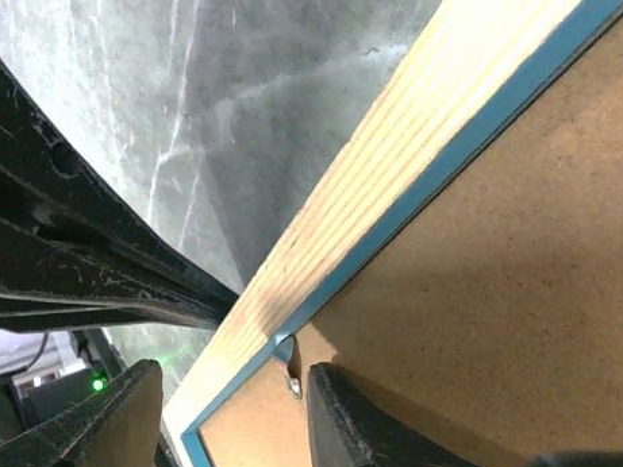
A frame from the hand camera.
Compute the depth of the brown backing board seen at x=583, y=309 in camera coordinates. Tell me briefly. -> About 82 millimetres from the camera.
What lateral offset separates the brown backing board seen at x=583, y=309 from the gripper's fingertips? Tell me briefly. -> About 51 millimetres to the right, I think.
